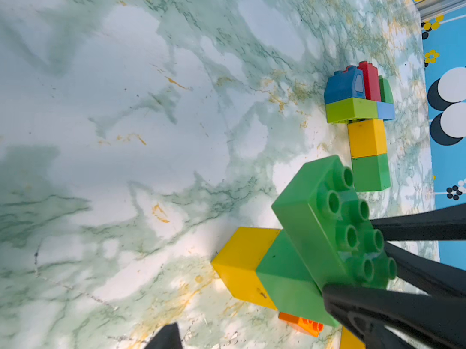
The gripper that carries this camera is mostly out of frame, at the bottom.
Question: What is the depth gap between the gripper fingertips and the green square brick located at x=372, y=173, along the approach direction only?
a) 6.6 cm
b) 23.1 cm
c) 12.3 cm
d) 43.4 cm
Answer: b

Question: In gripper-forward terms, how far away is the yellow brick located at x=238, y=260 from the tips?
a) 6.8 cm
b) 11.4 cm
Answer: a

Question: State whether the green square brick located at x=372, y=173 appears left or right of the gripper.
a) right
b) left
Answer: a

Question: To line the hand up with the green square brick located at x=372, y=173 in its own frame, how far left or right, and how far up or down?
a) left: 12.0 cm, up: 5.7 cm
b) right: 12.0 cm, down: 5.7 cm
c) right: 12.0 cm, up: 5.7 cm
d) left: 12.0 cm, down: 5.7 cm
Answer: b

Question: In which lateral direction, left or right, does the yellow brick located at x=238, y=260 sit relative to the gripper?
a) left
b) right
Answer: a

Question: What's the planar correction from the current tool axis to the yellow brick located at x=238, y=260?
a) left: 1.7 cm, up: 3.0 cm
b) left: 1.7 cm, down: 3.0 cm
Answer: b

